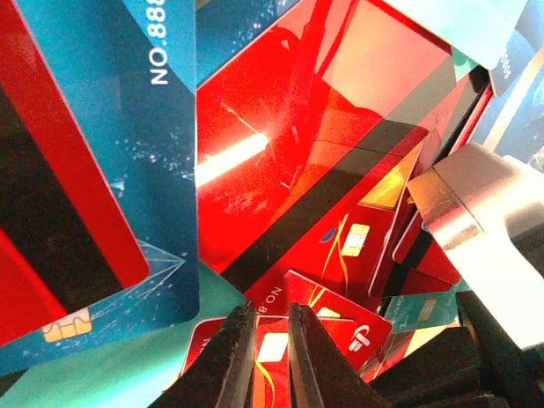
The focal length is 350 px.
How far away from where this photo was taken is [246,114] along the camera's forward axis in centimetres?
6.9

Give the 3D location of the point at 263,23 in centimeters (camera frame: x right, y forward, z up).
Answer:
(-0.2, 6.3, 3.3)

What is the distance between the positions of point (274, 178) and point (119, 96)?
37mm

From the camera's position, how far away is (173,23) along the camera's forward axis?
5.4cm

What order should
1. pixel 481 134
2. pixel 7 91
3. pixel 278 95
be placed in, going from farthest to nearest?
pixel 481 134, pixel 278 95, pixel 7 91

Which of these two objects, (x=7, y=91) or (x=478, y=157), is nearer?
(x=7, y=91)

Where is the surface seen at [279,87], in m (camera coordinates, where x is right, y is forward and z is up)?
(0.002, 0.071, 0.024)

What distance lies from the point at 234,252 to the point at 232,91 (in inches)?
1.49

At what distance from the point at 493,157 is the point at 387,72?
1.40 inches

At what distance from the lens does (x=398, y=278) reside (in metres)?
0.13

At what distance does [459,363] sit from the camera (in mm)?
109

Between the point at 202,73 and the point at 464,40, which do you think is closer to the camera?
the point at 202,73

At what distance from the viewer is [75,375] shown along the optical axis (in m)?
0.07

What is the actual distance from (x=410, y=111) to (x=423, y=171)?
0.02 metres

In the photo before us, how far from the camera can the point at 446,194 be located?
0.292 feet

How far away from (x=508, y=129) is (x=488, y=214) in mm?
70

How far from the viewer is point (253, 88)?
6.8cm

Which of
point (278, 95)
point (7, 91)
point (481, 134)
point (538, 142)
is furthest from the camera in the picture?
point (538, 142)

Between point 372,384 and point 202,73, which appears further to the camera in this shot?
point 372,384

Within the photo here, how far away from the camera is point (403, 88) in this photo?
0.292 ft

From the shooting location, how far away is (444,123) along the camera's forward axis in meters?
0.10

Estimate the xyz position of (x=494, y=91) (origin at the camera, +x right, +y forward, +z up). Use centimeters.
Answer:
(7.1, 11.0, 3.6)

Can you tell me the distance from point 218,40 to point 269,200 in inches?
1.43
